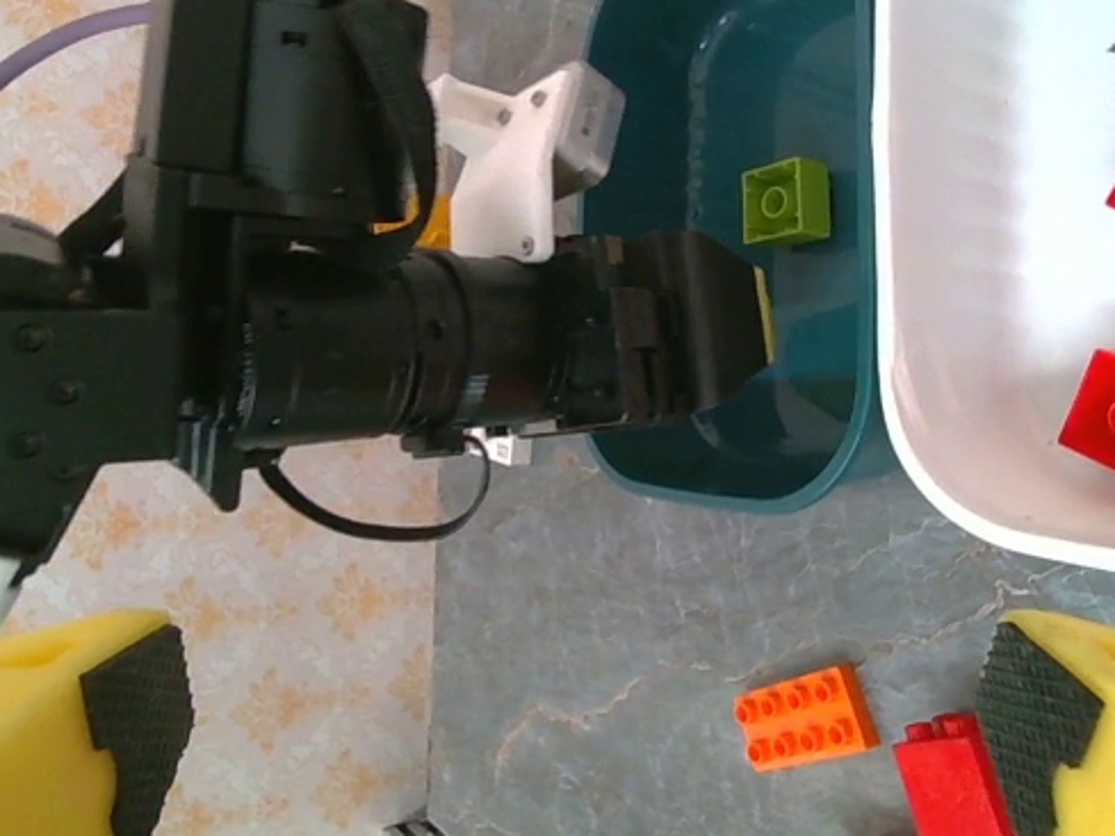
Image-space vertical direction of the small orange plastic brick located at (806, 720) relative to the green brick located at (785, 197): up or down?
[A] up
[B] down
B
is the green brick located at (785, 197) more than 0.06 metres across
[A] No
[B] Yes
A
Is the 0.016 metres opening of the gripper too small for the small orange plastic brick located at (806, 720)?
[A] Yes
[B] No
A
